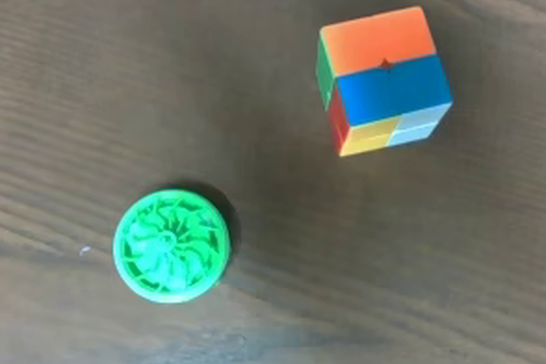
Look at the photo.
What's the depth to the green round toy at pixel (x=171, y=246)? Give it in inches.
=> The depth is 10.7 in.
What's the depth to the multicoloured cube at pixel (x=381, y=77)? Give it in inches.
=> The depth is 10.6 in.
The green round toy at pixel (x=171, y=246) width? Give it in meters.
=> I'd say 0.051 m.
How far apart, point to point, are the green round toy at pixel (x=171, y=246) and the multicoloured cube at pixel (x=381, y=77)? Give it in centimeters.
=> That's roughly 12.1 cm.
